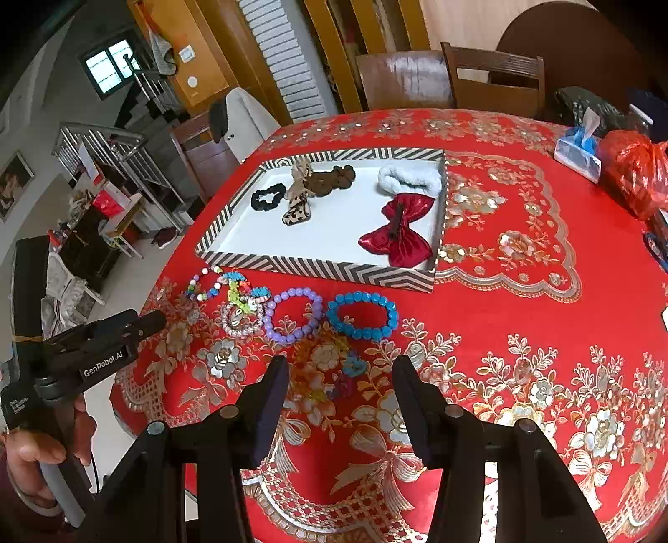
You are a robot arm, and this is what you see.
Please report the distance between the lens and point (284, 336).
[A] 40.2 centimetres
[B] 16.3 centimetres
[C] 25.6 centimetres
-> C
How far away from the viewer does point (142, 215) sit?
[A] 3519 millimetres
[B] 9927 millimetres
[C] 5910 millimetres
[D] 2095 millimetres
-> D
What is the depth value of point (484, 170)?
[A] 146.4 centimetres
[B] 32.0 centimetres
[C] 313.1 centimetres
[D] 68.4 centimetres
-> B
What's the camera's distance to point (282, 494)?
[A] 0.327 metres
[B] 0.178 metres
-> B
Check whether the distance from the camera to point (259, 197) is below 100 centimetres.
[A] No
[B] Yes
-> B
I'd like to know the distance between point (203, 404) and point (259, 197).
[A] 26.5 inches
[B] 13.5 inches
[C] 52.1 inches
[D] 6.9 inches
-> B
